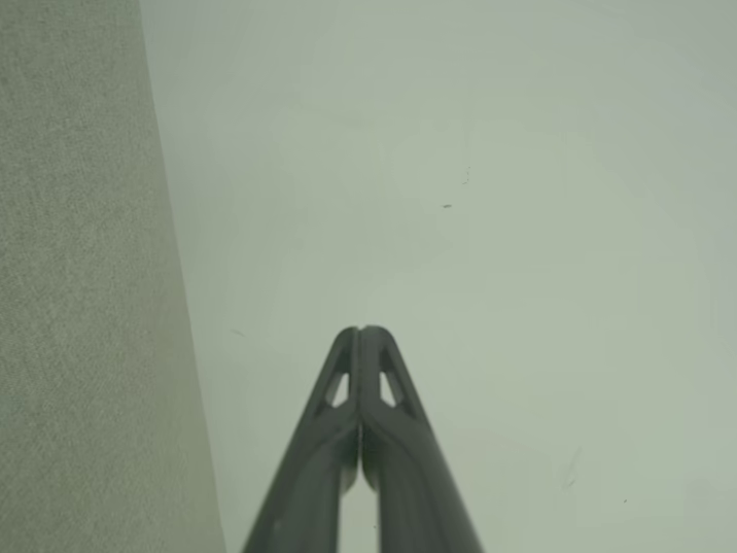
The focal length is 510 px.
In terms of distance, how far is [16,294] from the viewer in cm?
17.5

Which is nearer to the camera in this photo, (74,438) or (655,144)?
(74,438)

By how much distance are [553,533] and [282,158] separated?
26.27 inches

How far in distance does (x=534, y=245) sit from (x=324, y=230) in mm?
227

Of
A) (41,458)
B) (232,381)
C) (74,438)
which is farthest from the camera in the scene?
(232,381)

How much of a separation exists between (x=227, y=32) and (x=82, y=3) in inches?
10.61

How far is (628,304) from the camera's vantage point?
1.817ft

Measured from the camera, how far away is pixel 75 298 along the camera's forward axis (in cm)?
21.4

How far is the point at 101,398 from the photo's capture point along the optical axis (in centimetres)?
24.3

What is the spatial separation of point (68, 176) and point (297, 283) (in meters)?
0.392

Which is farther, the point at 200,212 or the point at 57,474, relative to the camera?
the point at 200,212

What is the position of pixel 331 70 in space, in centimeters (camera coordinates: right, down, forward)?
(-3.5, -19.6, 47.7)

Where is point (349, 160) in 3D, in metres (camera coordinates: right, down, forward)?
(-0.019, -0.120, 0.518)

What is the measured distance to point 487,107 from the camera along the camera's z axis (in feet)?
1.592

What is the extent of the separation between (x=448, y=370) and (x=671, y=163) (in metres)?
0.327

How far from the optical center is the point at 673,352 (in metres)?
0.574

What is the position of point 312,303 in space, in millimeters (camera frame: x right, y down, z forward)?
(-68, 33, 604)

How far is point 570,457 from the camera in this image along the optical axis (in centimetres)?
67.7

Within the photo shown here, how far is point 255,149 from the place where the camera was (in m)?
0.516

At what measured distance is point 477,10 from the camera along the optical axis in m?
0.448

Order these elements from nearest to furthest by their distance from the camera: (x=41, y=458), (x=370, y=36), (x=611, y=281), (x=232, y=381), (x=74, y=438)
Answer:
(x=41, y=458)
(x=74, y=438)
(x=370, y=36)
(x=611, y=281)
(x=232, y=381)

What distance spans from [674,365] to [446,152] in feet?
1.201

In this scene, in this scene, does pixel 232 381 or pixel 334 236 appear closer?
pixel 334 236
